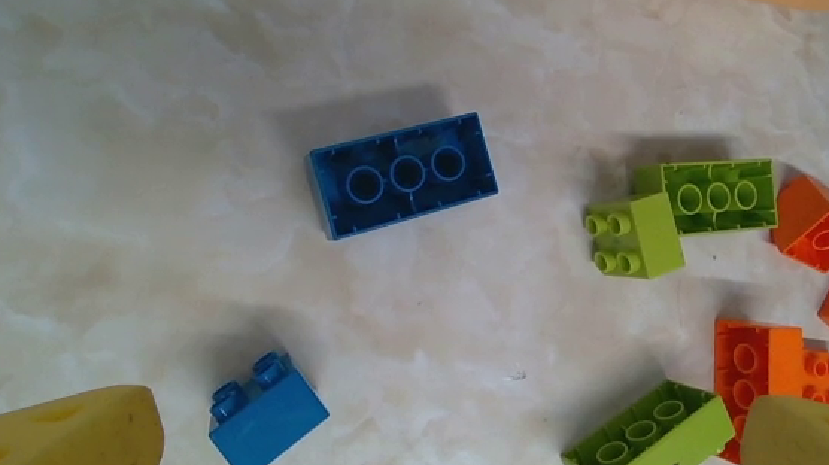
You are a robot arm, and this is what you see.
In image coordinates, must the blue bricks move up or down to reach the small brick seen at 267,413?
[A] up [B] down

B

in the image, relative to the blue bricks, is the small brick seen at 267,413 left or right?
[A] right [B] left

B

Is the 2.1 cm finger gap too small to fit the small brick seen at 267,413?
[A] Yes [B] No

A

